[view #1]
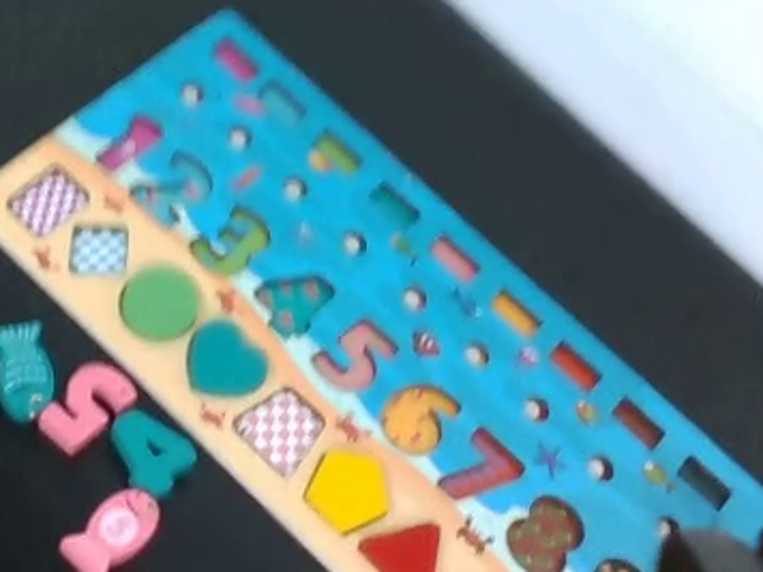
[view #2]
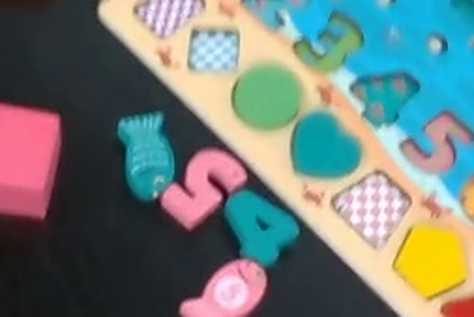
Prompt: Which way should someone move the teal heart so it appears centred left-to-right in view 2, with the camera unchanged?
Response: left

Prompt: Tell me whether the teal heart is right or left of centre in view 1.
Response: left

